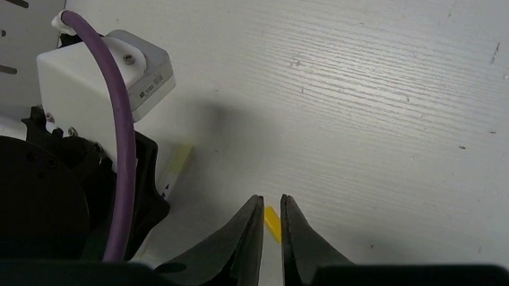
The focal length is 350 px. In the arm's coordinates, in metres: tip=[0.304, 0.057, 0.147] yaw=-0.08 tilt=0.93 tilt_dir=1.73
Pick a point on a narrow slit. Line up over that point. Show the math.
Narrow slit: at (13, 0)
Going straight down, the gripper lands at: (330, 186)
Error right in the image ≈ -0.275 m
Error up in the image ≈ 0.163 m
Image right, in the arm's axes = (cos(yaw), sin(yaw)) = (cos(-0.08), sin(-0.08)) = (0.997, -0.080)
Image up, in the arm's axes = (-sin(yaw), cos(yaw)) = (0.080, 0.997)
Move = error right * image right + error up * image up = -0.275 * (0.997, -0.080) + 0.163 * (0.080, 0.997) = (-0.261, 0.185) m
Target = tip + move = (0.304, 0.057) + (-0.261, 0.185) = (0.043, 0.242) m
Distance to move = sqrt((-0.261)^2 + 0.185^2) = 0.320 m
Lined up before the move (within 0.02 m)? 0.320 >= 0.02, so no
